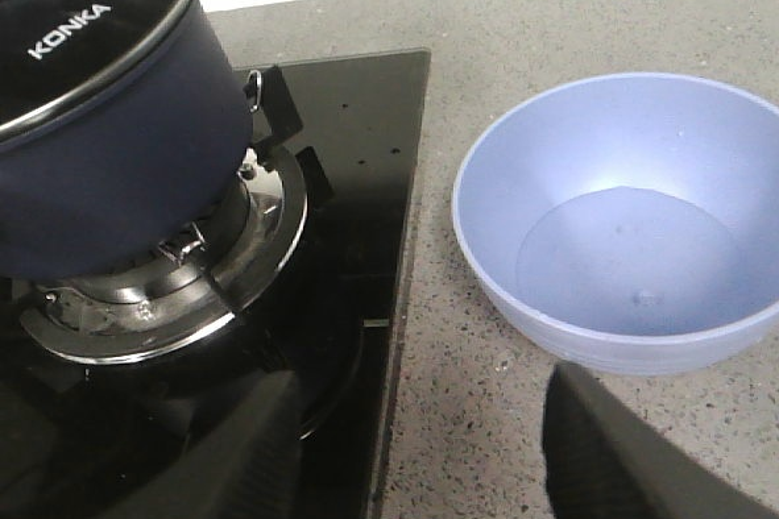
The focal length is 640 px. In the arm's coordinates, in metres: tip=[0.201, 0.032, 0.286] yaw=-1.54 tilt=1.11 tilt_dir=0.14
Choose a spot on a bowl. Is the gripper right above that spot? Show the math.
Bowl: at (646, 227)
Where the gripper would land: below the image
Offset right in the image ≈ 0.083 m
Offset up in the image ≈ 0.167 m
Image right, in the arm's axes = (cos(yaw), sin(yaw)) = (cos(-1.54), sin(-1.54)) = (0.031, -1.000)
Image up, in the arm's axes = (-sin(yaw), cos(yaw)) = (1.000, 0.031)
Move = offset right × image right + offset up × image up = 0.083 × (0.031, -1.000) + 0.167 × (1.000, 0.031) = (0.170, -0.078) m
Goal = tip + move = (0.201, 0.032) + (0.170, -0.078) = (0.371, -0.046) m
Distance to move = √(0.170² + (-0.078)²) = 0.187 m
Lined up (within 0.02 m)? 0.187 ≥ 0.02, so no
